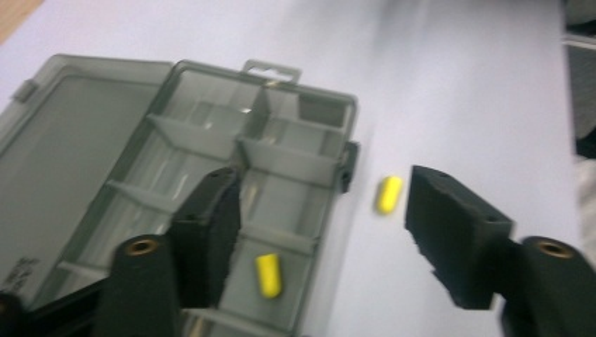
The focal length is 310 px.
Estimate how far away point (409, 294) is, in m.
0.189
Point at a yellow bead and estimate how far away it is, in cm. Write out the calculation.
Position in the image: (267, 261)
Opposite edges: (266, 254), (271, 298)
Size in the image = sqrt((271 - 266)^2 + (298 - 254)^2) = 44 px
Physical size ≈ 2.5 cm
Distance = focal length * physical size / size in the image = 310 * 2.5 / 44 = 17.6 cm
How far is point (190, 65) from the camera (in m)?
0.219
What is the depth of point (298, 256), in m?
0.197
